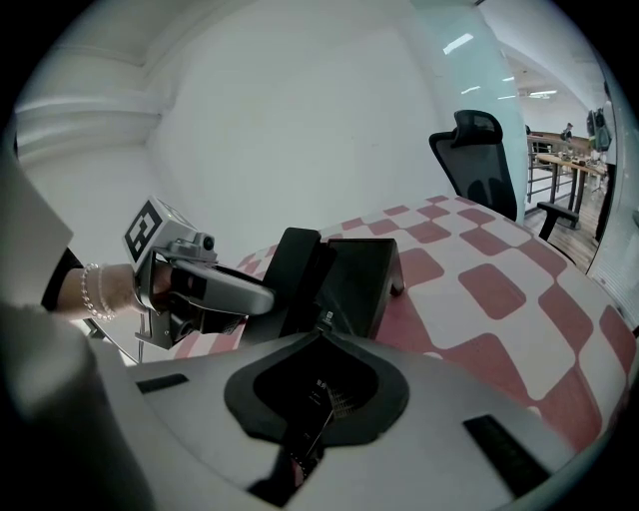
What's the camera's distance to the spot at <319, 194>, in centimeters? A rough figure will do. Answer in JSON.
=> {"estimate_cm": 95}
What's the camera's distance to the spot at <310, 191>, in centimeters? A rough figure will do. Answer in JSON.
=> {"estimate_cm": 94}
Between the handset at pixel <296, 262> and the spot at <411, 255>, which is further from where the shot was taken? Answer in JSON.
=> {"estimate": "spot at <411, 255>"}
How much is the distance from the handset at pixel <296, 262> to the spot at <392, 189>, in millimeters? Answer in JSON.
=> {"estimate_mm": 1021}
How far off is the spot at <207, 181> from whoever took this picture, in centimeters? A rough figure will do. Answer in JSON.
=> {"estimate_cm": 89}
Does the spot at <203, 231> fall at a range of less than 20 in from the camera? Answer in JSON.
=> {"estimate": false}
